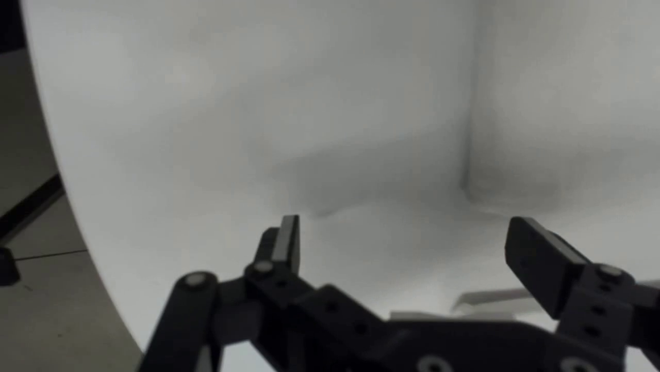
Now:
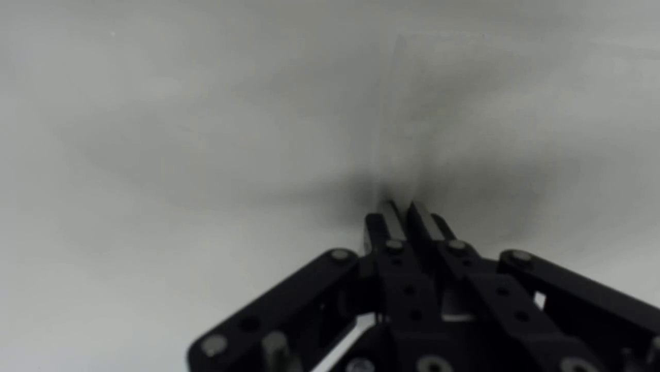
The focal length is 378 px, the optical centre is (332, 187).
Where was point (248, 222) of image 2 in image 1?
[344, 98]
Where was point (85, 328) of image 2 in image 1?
[191, 237]
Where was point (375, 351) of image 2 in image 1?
on the gripper
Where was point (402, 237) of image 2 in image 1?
on the gripper
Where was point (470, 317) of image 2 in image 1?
on the gripper
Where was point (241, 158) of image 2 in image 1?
[334, 20]
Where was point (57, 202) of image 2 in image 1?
[157, 93]
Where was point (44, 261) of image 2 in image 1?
[148, 163]
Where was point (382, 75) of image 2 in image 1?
out of view
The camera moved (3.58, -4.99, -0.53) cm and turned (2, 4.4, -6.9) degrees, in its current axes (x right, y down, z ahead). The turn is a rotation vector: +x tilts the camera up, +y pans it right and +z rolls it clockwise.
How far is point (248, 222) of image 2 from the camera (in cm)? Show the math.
In image 1: (344, 98)
Lens distortion: small
With the camera's turn undone = (344, 98) rotated by (-2, -4.4, 6.9) degrees = (325, 112)
Disparity in y = 112 - 222 = -110 px
Pixels from centre = 112 - 187 = -75 px
Depth = (focal length × move down - pixels from centre × move ahead) / disparity = (378 × (-4.99) - (-75) × (-0.53)) / (-110) = (-1886.22 - 39.75) / (-110) = -1925.97 / (-110) = 17.5 cm
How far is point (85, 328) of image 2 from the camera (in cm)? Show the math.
In image 1: (191, 237)
Lens distortion: small
With the camera's turn undone = (191, 237) rotated by (-2, -4.4, 6.9) degrees = (150, 233)
Disparity in y = 233 - 328 = -95 px
Pixels from centre = 233 - 187 = 46 px
Depth = (focal length × move down - pixels from centre × move ahead) / disparity = (378 × (-4.99) - 46 × (-0.53)) / (-95) = (-1886.22 - (-24.38)) / (-95) = -1861.84 / (-95) = 19.6 cm
